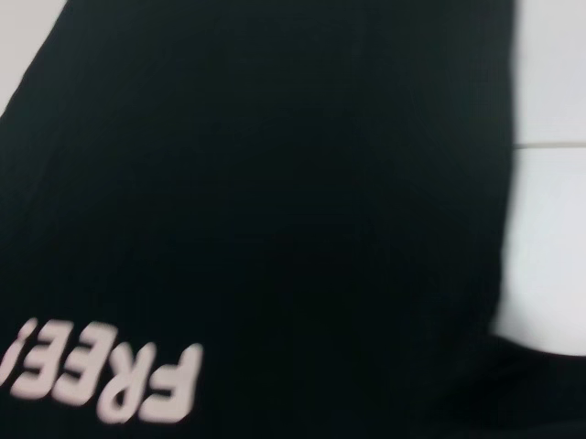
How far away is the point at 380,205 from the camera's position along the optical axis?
357mm

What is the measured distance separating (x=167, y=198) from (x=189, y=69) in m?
0.149

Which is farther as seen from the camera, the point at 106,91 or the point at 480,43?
the point at 106,91

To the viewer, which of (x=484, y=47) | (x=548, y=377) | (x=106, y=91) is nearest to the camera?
(x=548, y=377)

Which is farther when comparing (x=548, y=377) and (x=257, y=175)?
(x=257, y=175)

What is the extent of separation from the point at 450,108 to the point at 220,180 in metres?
0.177

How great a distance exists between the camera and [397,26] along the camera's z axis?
44.3 cm

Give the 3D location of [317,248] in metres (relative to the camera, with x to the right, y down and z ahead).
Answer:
(0.012, 0.018, 0.358)

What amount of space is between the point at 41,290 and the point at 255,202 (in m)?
0.186

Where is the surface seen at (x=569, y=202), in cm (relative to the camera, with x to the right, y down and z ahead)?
(15.0, -1.0, 31.1)

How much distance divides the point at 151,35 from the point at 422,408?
47.1cm

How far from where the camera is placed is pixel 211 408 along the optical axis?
12.85 inches

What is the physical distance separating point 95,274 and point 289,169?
0.554ft

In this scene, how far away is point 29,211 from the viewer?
0.498 metres

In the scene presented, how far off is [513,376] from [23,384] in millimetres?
323

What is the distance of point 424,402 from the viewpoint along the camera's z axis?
0.923ft

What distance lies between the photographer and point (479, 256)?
313 mm

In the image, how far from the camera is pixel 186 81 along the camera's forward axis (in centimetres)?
51.6

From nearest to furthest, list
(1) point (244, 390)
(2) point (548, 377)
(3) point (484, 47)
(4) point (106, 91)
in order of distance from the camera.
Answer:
1. (2) point (548, 377)
2. (1) point (244, 390)
3. (3) point (484, 47)
4. (4) point (106, 91)

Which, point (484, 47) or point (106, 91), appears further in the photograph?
point (106, 91)

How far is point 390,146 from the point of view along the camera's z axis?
0.381m

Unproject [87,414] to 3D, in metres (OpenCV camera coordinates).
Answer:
(-0.135, 0.124, 0.358)

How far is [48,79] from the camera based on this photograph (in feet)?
2.015
